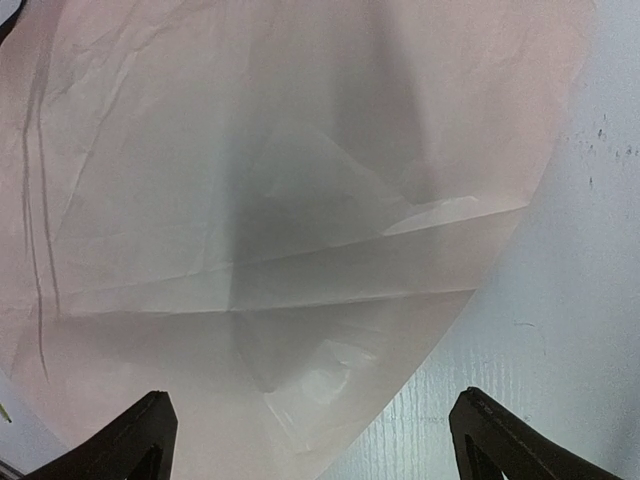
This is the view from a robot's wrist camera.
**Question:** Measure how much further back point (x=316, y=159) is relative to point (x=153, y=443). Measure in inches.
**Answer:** about 4.1in

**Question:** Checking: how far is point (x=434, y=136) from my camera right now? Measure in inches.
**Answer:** about 6.9in

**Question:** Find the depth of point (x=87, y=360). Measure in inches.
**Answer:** about 8.8in

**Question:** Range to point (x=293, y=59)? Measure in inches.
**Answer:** about 7.5in

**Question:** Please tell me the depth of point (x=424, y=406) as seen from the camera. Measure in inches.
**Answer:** about 7.0in

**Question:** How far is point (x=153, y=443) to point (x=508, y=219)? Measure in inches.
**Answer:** about 7.5in

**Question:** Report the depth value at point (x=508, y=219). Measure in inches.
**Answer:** about 6.6in

